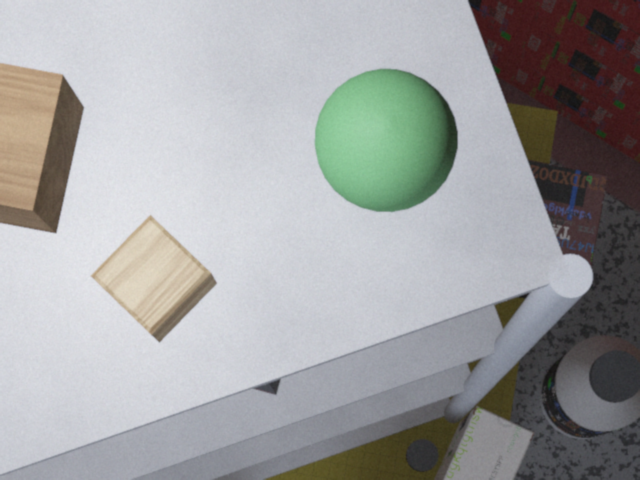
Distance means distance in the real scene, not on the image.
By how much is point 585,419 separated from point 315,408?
0.361 meters

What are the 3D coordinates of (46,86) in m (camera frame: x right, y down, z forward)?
(-0.079, -0.044, 0.510)

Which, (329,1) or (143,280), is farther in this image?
(329,1)

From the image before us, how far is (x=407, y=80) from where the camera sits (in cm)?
51.3

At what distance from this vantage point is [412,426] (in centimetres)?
118.3

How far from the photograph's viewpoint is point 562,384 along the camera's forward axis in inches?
42.37

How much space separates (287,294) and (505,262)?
67 millimetres

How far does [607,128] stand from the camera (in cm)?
212.0

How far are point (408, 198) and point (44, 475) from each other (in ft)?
0.976

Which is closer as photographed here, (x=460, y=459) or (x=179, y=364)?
(x=179, y=364)

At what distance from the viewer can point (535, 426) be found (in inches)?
46.81

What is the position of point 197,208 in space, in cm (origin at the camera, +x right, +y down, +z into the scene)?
(-3.8, -1.0, 54.5)

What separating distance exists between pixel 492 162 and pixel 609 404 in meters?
0.534

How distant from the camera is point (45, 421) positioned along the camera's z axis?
0.535 meters

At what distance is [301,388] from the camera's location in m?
0.753

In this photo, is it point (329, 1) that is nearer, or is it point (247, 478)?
point (329, 1)

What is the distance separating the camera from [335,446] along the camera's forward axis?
1182 mm
